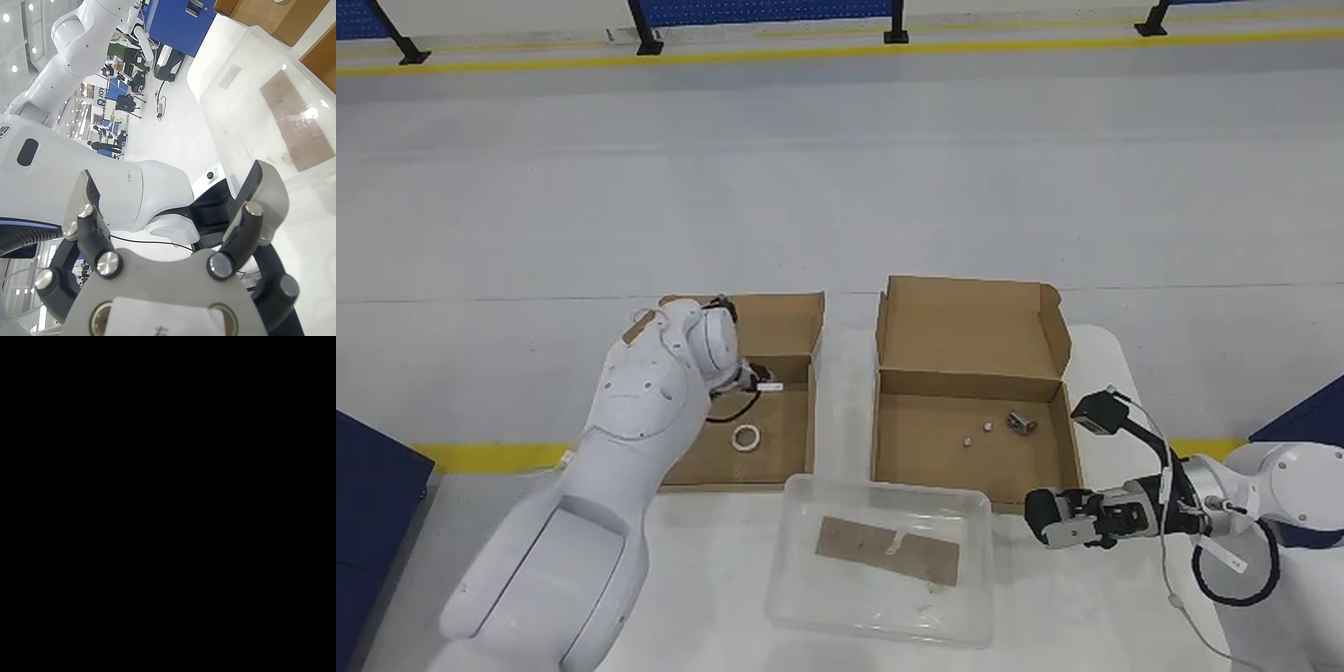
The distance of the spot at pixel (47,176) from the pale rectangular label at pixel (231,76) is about 47.6 centimetres.
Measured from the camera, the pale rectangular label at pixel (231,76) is 37.0 centimetres away.
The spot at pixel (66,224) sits 7.9 centimetres from the camera.
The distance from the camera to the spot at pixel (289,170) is 29.4 centimetres.
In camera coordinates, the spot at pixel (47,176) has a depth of 29.4 centimetres.
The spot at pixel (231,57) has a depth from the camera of 33.1 centimetres.
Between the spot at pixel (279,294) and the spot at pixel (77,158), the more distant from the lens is the spot at pixel (77,158).
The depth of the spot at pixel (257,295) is 6.5 centimetres.
